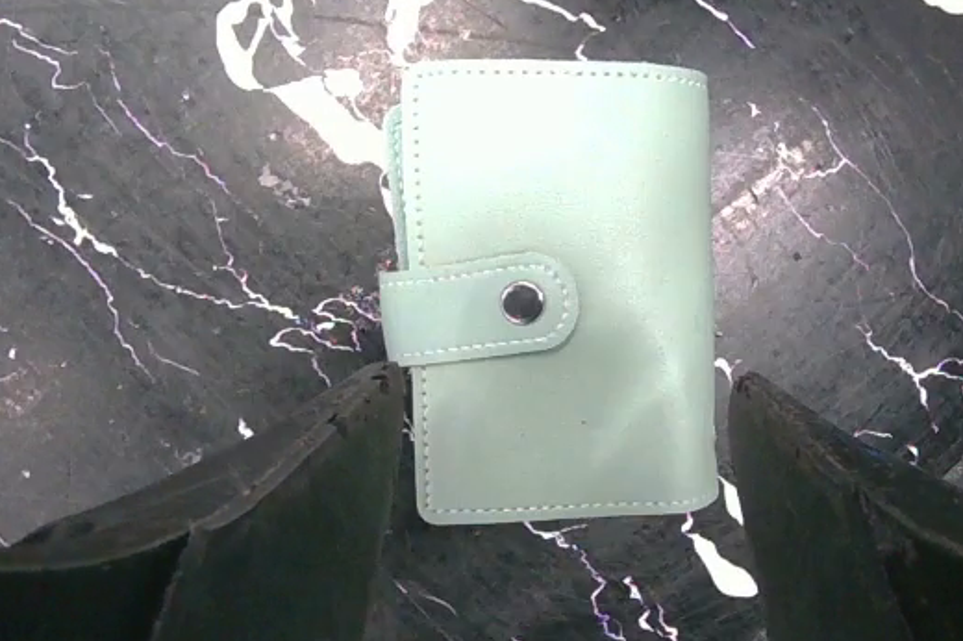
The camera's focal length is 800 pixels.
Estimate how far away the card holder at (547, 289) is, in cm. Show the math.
True size ≈ 10.5 cm
Edges: (543, 62), (551, 517)
Apparent size = √((551 − 543)² + (517 − 62)²) = 455 px
Depth = focal length × true size / apparent size = 800 × 10.5 / 455 = 18.5 cm
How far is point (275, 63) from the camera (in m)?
0.19
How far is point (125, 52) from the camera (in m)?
0.18
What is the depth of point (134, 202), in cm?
18.7
